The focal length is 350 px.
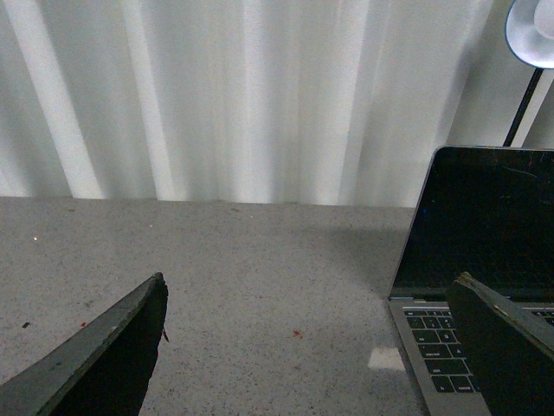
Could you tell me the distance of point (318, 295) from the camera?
17.31 inches

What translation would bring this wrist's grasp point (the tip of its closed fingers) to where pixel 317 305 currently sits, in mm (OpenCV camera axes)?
(41, 92, 324)

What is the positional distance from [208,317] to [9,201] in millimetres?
458

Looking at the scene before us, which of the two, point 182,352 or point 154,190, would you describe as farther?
point 154,190

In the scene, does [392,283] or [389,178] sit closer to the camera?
[392,283]

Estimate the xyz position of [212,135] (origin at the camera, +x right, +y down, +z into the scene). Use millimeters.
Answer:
(-108, -130, 580)

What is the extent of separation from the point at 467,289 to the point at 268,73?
0.482 m

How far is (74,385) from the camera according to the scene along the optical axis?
0.197 ft

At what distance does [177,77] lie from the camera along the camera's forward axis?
1.709 ft

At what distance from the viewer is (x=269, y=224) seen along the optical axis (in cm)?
57.4

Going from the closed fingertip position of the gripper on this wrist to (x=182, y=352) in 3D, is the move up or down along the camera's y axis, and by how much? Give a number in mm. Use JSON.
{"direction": "down", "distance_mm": 124}

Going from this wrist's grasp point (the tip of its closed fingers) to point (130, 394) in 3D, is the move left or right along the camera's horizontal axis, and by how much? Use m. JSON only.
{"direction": "left", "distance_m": 0.043}

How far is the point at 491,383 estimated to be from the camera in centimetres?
8.3

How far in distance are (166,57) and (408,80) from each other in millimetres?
369

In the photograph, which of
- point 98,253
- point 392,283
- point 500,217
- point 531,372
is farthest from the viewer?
point 98,253

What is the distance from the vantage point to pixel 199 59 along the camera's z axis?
0.512 metres

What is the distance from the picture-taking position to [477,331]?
3.43 inches

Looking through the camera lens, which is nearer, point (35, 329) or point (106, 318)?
point (106, 318)

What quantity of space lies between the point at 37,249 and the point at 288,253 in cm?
36.3

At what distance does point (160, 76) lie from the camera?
0.508 metres

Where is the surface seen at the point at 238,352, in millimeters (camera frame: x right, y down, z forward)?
(-41, 147, 364)

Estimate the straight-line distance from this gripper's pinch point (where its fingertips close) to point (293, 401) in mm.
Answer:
268

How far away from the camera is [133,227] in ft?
1.806

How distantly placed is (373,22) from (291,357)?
44.2cm

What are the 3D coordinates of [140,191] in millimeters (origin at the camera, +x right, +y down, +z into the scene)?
(-253, -39, 639)

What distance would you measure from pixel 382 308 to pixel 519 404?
368 mm

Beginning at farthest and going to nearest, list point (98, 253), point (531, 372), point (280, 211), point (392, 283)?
1. point (280, 211)
2. point (98, 253)
3. point (392, 283)
4. point (531, 372)
